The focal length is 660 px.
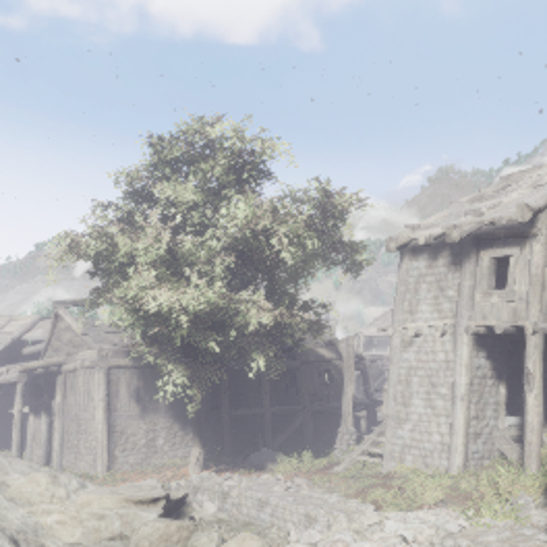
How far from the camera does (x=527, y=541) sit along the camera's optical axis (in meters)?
11.6

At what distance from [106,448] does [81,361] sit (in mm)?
4627

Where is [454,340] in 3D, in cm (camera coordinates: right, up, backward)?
(547, -215, -1968)

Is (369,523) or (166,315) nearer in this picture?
(369,523)

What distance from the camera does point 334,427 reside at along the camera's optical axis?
36848mm

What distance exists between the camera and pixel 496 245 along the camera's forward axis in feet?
63.9

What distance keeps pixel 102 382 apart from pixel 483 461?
56.5 ft

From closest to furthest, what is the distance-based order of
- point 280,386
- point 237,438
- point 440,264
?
1. point 440,264
2. point 237,438
3. point 280,386

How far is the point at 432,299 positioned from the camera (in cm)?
2085

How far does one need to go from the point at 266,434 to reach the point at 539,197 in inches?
712

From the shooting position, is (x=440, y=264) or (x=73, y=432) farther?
(x=73, y=432)

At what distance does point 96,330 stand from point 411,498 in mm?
19690

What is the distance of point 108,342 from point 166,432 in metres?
4.99

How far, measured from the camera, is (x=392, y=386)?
21.3 meters

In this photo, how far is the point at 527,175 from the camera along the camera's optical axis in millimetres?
24212

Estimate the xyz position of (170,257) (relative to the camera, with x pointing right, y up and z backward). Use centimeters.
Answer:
(-342, 33, -2278)

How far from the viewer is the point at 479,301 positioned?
19411 mm

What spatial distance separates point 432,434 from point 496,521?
6959 millimetres

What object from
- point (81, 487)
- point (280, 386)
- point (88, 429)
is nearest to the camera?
point (81, 487)

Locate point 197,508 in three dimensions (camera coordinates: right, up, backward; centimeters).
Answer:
(-221, -697, -1865)

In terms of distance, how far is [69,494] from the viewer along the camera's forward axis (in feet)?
61.5

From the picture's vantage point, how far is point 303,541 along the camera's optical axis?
13.9 meters

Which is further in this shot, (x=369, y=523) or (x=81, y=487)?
(x=81, y=487)
